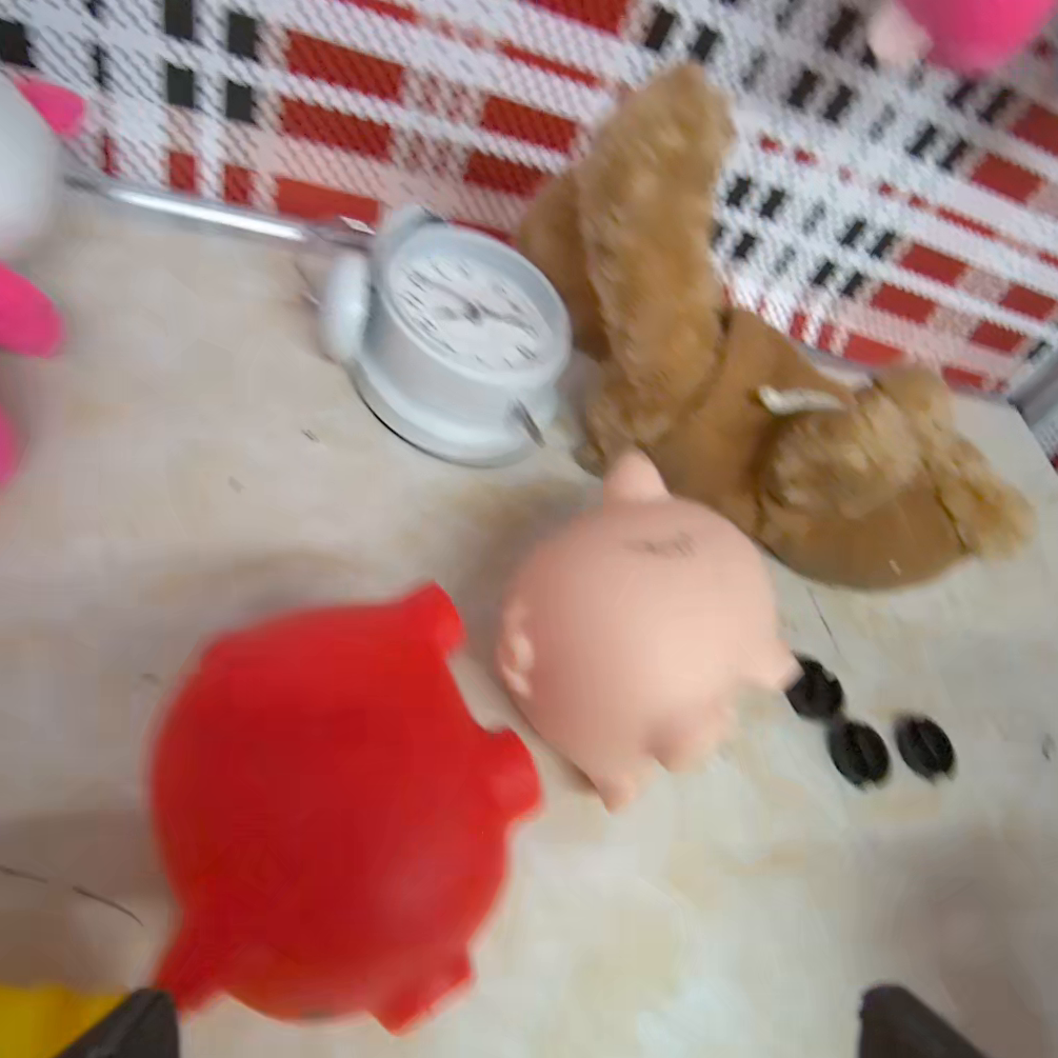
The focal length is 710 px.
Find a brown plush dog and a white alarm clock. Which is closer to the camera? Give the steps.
Brown plush dog: at (842, 476), depth: about 31.1 cm
White alarm clock: at (442, 318), depth: about 35.8 cm
Compare the depths: 31.1 < 35.8
Answer: brown plush dog
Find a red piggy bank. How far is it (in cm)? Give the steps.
Position in the image: (337, 796)
Edges: (154, 817), (538, 805)
Apparent size = sqrt((538 - 154)^2 + (817 - 805)^2) = 384 px
True size: about 10.5 cm
Distance = focal length * true size / apparent size = 710 * 10.5 / 384 = 19.4 cm
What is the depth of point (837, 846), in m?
0.35
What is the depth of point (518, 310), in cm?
38.4
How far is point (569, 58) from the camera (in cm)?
42.5
